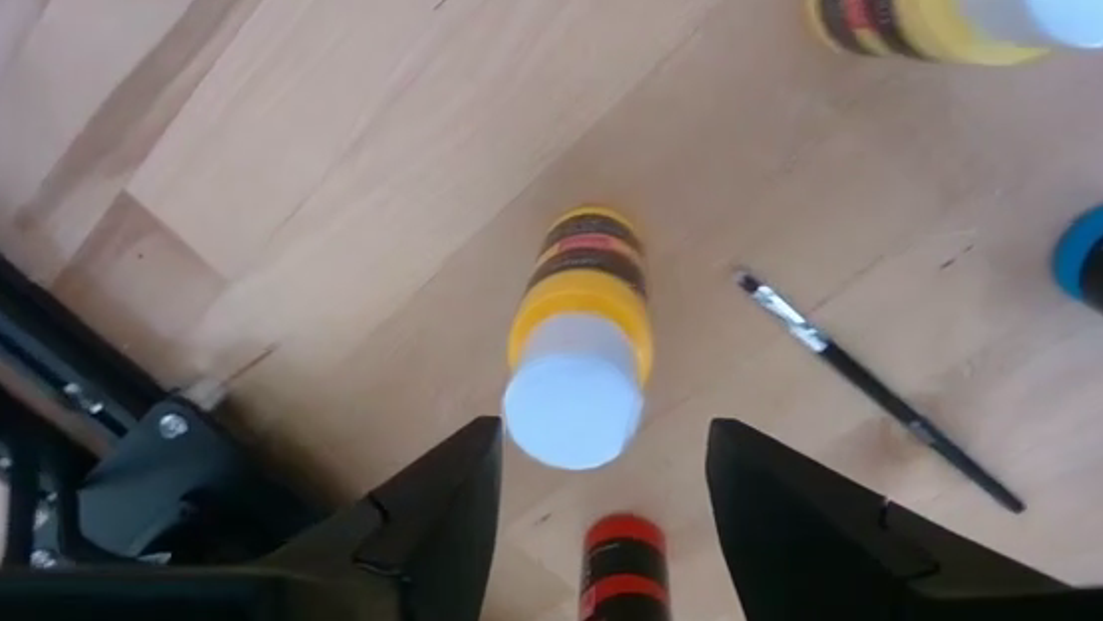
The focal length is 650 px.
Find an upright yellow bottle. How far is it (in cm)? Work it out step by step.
Position in the image: (580, 317)
Opposite edges: (509, 334), (652, 343)
Size in pixels = √((652 − 509)² + (343 − 334)²) = 143 px
Actual size ≈ 3.2 cm
Distance = focal length × actual size ÷ size in pixels = 650 × 3.2 ÷ 143 = 14.5 cm
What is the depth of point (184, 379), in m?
0.25
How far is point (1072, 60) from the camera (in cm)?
17.6
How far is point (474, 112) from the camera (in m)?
0.20
